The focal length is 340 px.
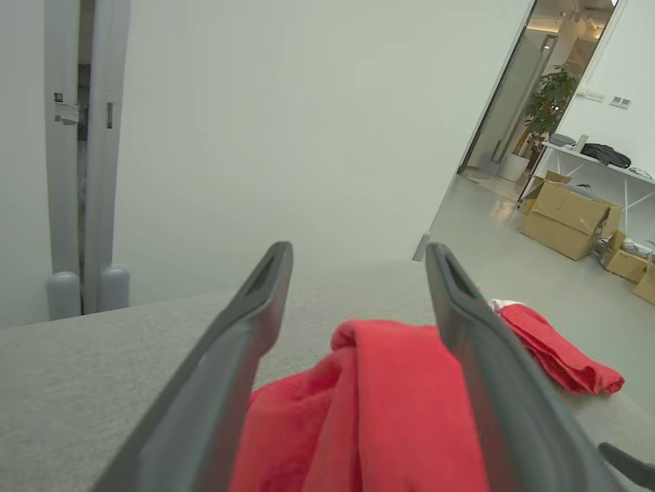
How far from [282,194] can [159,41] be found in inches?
13.06

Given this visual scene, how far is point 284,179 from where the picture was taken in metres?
0.680

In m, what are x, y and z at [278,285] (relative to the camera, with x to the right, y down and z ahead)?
(-0.012, 0.010, 0.089)

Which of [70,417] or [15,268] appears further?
[15,268]

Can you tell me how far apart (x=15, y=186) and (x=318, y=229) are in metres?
0.542

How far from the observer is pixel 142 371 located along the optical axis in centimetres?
26.8

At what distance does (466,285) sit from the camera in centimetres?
8.4

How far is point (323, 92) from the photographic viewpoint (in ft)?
2.086

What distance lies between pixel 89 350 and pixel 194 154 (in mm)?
364

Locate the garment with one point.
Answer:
[376,409]

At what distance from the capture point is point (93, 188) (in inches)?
19.33

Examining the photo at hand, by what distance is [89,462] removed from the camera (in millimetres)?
202

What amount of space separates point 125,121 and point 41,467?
0.426 metres

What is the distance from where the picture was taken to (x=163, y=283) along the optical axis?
634mm

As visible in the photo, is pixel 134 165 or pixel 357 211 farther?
pixel 357 211

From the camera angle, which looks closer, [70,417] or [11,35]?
[70,417]

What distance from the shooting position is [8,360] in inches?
9.76

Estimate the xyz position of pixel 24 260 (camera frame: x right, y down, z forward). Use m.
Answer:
(-0.424, 0.020, 0.479)
